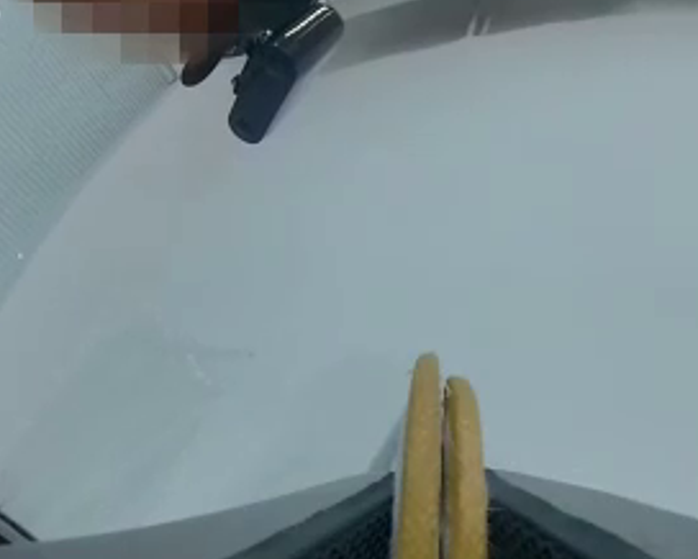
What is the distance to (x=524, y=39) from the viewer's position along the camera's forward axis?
1113 mm

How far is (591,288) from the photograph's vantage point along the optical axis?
1.705 ft

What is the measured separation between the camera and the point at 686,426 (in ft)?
1.14

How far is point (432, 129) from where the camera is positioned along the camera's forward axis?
97.3 cm

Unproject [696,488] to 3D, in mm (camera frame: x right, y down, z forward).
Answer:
(395, 256, 305)

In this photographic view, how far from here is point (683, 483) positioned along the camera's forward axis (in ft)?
1.04

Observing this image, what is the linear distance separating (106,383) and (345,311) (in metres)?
0.67

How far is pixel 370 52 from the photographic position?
155.5cm

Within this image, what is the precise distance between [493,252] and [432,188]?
0.25 metres

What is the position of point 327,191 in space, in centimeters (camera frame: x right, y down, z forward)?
(-5.9, -22.5, 99.5)

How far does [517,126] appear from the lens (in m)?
0.83

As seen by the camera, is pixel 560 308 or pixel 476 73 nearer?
pixel 560 308

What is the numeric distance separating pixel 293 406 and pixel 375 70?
4.159ft

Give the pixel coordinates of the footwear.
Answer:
(445, 478)

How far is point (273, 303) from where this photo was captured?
32.45 inches

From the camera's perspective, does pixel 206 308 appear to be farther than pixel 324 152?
No

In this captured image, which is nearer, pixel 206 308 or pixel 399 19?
pixel 206 308

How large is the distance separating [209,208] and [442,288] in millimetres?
861
